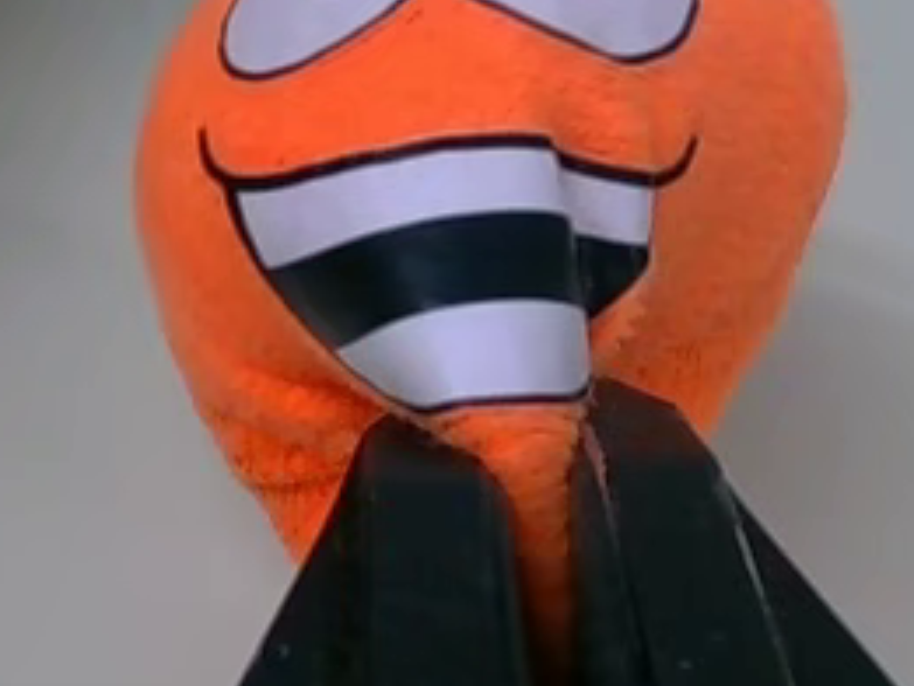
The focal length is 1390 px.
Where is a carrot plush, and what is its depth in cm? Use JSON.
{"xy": [492, 134], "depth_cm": 9.4}
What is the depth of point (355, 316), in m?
0.09
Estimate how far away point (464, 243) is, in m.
0.09
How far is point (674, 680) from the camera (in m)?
0.07
